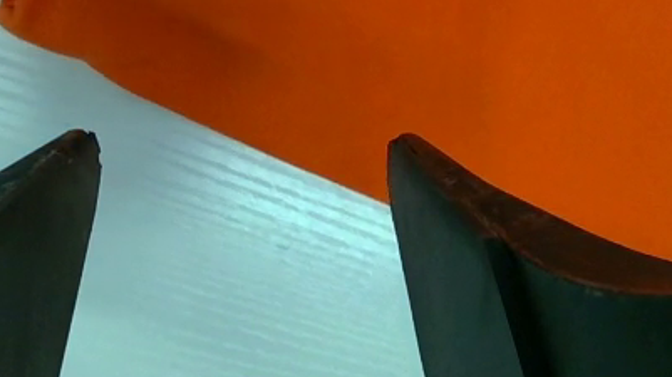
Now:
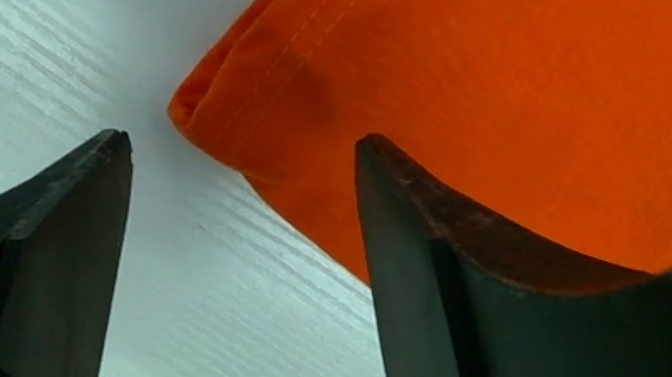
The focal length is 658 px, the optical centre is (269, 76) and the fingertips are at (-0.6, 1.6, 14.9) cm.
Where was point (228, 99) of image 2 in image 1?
out of view
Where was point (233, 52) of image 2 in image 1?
out of view
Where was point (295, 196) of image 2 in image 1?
[159, 80]
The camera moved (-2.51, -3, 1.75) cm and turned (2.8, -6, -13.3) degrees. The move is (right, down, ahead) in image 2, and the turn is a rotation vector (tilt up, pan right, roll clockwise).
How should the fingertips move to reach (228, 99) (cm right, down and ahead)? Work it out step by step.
In image 1: out of view, so can't triangulate
Estimated depth ≈ 16.0 cm
Right of the camera = (x − centre x) × depth ÷ focal length = (228 − 269) × 16.0 ÷ 658 = -1.0 cm
Down from the camera = (y − centre y) × depth ÷ focal length = (99 − 76) × 16.0 ÷ 658 = 0.6 cm
Offset = (right, down, depth) − fingertips = (-1.0, 0.6, 16.0) − (-0.6, 1.6, 14.9) = (-0.4, -1.0, 1.1) cm
Would the fingertips close on that exact spot? maybe
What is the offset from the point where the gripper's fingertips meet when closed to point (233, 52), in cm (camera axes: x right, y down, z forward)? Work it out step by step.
In image 1: out of view, so can't triangulate
Estimated depth ≈ 15.8 cm
Right of the camera = (x − centre x) × depth ÷ focal length = (233 − 269) × 15.8 ÷ 658 = -0.9 cm
Down from the camera = (y − centre y) × depth ÷ focal length = (52 − 76) × 15.8 ÷ 658 = -0.6 cm
Offset = (right, down, depth) − fingertips = (-0.9, -0.6, 15.8) − (-0.6, 1.6, 14.9) = (-0.3, -2.2, 0.9) cm
Would the fingertips close on that exact spot? no
